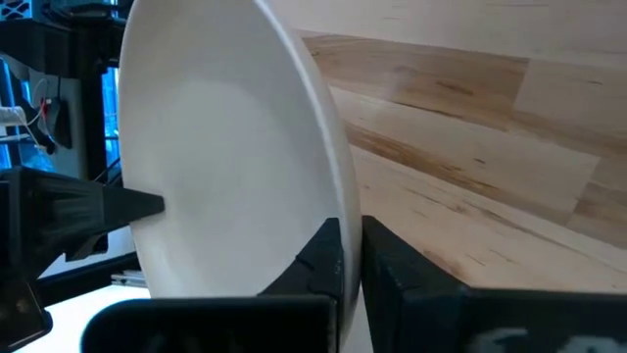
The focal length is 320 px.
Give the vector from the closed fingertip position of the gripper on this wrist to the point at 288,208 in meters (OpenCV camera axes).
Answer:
(-0.024, -0.005, 0.032)

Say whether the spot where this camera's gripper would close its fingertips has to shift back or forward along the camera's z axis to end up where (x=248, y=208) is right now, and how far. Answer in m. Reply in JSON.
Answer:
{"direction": "forward", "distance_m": 0.055}

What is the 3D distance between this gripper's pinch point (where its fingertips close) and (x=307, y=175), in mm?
30

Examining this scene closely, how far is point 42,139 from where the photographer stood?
870 millimetres

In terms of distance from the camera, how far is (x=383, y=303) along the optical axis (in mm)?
71

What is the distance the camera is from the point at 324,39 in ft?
0.937

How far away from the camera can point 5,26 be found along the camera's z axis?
0.342m

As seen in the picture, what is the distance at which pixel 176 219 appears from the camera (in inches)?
8.44

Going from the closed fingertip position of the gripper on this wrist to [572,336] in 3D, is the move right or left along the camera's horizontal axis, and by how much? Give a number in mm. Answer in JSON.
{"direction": "right", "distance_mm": 19}

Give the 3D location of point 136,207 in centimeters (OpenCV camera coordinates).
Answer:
(-12.2, 2.0, 21.3)

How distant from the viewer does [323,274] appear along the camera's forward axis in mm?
66

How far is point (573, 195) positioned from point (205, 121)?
212 millimetres

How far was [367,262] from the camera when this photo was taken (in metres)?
0.083

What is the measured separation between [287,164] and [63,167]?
99.3 cm

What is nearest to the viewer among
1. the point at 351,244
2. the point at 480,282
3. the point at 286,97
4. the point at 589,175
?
the point at 351,244

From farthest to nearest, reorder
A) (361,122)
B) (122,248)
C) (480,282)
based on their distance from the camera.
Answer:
(122,248) → (361,122) → (480,282)

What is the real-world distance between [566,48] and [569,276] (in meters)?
0.131

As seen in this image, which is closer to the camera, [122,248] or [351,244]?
[351,244]

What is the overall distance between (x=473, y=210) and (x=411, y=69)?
11.1cm

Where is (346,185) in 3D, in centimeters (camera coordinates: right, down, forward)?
(0.8, 0.2, 8.7)

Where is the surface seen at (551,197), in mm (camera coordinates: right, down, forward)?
(139, 12, 189)

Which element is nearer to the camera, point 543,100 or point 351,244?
point 351,244

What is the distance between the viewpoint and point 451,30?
21.3 centimetres

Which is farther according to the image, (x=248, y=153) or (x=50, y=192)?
(x=50, y=192)

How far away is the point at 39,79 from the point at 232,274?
92.6cm

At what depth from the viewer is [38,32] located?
352 mm

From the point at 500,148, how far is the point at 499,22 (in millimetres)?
77
